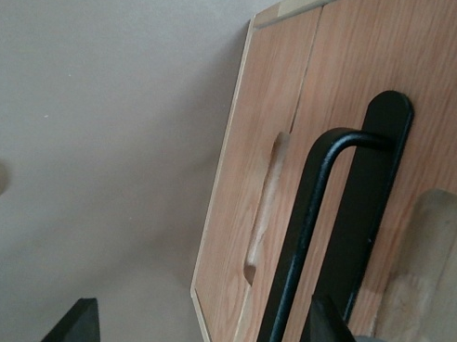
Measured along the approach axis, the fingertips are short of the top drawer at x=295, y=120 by 10.0 centimeters.
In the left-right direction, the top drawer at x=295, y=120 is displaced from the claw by 5.9 centimeters right.
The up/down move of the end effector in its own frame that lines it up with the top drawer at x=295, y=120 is 7.2 centimeters up.
